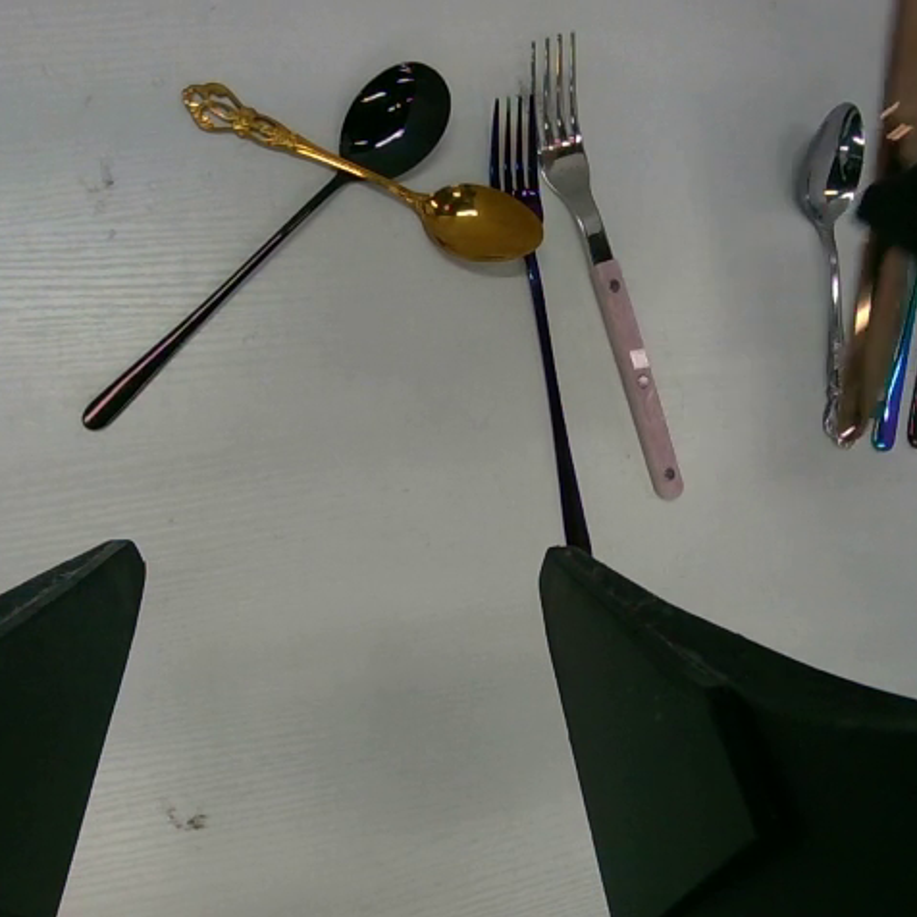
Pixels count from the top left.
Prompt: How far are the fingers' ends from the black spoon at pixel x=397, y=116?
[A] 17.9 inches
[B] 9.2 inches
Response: [B] 9.2 inches

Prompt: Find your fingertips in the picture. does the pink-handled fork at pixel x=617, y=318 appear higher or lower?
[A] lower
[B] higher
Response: [B] higher

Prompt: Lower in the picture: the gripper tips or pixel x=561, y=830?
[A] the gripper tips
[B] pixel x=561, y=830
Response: [B] pixel x=561, y=830

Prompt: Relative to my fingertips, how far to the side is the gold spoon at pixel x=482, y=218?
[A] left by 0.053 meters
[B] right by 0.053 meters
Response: [B] right by 0.053 meters

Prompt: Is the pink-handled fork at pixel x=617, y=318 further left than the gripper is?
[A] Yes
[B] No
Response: [B] No

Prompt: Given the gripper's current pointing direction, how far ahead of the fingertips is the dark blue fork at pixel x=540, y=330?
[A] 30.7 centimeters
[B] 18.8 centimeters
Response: [B] 18.8 centimeters

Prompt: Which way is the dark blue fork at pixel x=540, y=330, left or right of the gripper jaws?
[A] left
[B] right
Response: [B] right

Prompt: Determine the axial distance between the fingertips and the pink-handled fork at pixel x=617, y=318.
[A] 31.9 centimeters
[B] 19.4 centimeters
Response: [B] 19.4 centimeters

